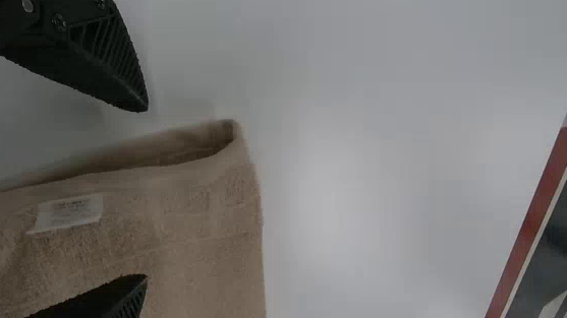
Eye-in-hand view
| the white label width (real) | 1.3 centimeters |
